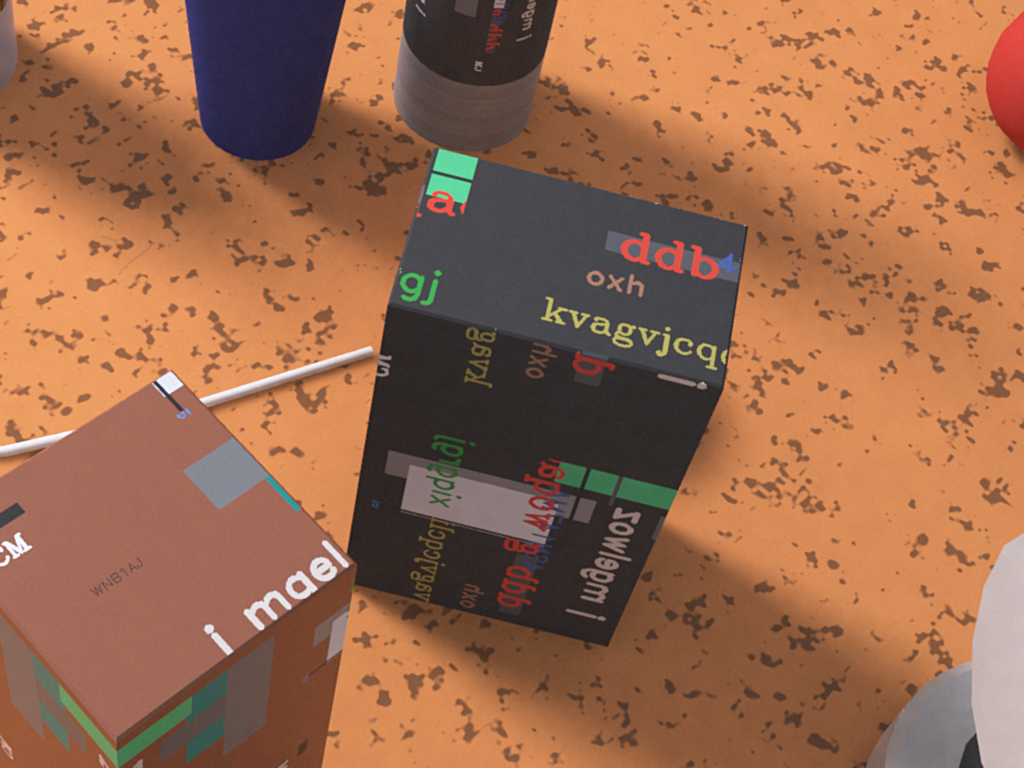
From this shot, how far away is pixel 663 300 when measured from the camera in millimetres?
520

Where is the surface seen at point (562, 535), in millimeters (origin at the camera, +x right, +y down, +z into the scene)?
(16, 49, 586)

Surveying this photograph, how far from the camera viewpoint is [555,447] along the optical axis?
1.791 feet

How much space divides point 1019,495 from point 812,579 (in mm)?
98

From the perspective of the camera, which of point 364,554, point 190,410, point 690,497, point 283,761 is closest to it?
point 190,410

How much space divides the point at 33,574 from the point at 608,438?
0.19 metres

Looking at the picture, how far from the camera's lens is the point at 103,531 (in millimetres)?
422

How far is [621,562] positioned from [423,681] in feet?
0.28

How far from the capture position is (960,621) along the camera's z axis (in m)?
0.67

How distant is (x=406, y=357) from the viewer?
0.52m

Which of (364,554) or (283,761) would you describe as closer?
(283,761)

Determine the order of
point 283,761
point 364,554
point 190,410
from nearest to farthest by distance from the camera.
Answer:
point 190,410, point 283,761, point 364,554

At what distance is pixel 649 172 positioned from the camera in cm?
77.2

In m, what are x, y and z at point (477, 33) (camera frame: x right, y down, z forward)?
(-0.013, -0.136, 0.705)

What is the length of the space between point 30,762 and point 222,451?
0.358 ft

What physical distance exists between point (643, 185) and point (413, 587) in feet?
0.73

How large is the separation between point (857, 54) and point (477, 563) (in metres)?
0.35

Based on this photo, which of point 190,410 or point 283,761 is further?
point 283,761

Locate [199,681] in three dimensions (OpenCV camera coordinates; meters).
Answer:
(-0.070, 0.067, 0.406)

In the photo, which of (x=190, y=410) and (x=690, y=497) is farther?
(x=690, y=497)

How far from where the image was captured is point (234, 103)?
71.1 centimetres

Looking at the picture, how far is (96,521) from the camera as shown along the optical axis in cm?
42.3

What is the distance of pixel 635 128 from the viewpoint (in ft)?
2.57
